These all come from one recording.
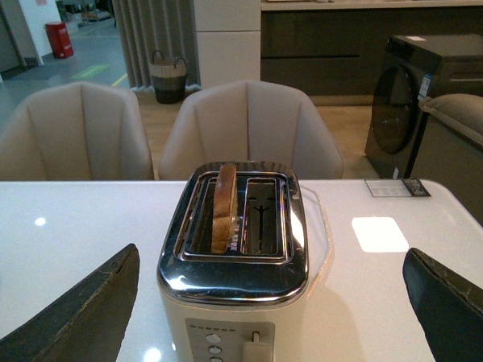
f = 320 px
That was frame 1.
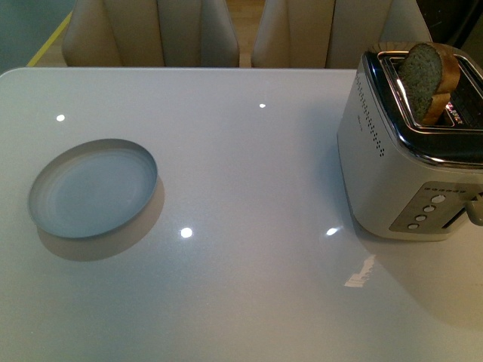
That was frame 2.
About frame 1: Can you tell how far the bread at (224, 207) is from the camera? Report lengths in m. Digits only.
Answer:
0.348
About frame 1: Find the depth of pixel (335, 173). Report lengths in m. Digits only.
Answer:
0.853
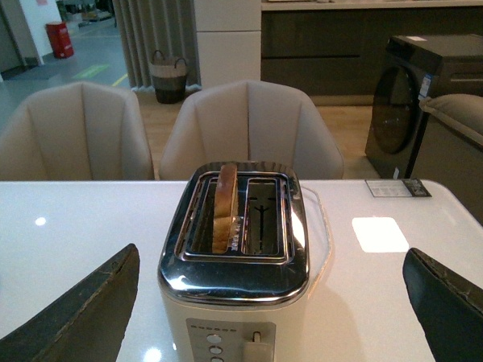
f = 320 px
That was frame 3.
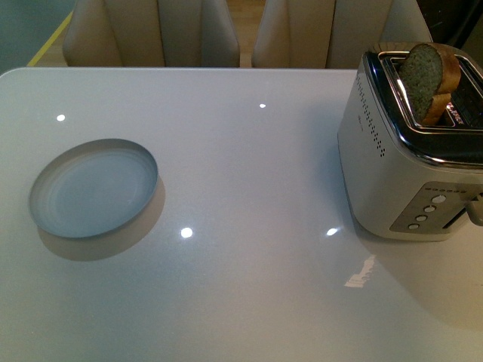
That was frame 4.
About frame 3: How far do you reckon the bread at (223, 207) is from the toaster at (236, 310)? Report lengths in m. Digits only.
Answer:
0.110
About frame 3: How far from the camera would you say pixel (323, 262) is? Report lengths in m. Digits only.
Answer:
0.556
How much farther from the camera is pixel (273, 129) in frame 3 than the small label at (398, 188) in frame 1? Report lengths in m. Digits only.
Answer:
0.183
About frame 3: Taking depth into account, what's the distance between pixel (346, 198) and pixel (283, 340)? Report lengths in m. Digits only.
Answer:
0.471
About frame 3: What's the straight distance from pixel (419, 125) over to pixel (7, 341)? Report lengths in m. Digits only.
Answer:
1.936
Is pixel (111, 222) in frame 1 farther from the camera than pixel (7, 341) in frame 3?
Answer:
yep
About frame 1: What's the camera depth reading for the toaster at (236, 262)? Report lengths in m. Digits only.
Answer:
0.308
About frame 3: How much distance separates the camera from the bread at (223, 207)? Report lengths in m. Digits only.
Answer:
0.348
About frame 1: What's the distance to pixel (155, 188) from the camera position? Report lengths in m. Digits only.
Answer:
0.788
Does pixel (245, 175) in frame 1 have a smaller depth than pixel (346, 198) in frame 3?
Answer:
yep
